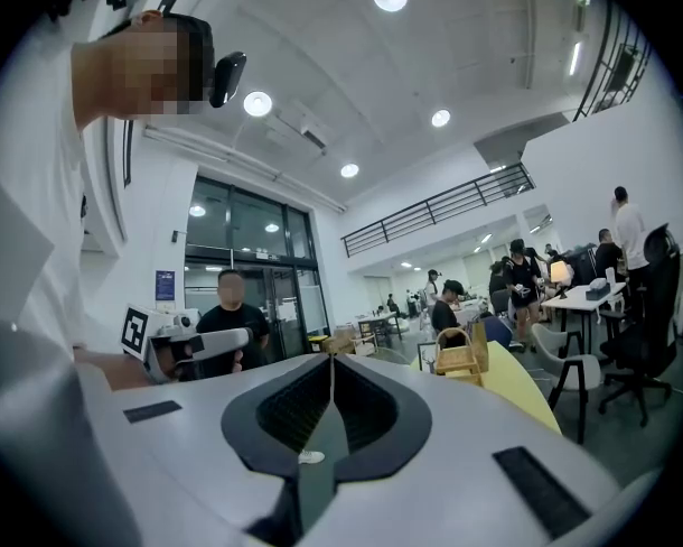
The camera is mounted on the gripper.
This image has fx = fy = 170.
The spot at pixel (321, 194) further away than the spot at pixel (195, 237)? True or false? true
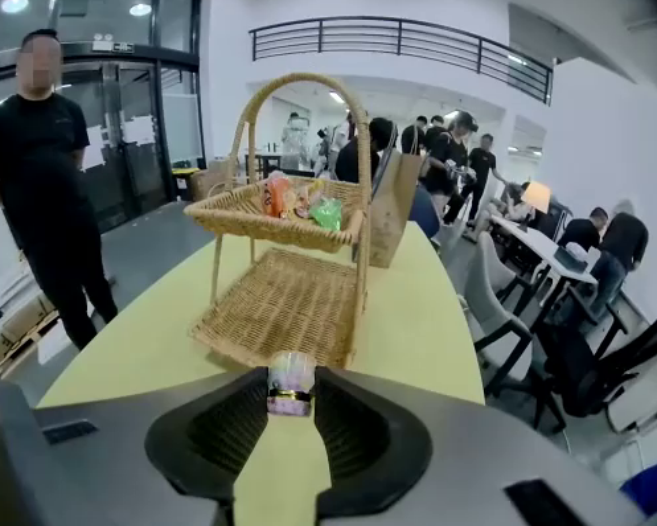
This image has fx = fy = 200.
The spot at pixel (235, 286) further away than the spot at pixel (150, 196)? True or false? false
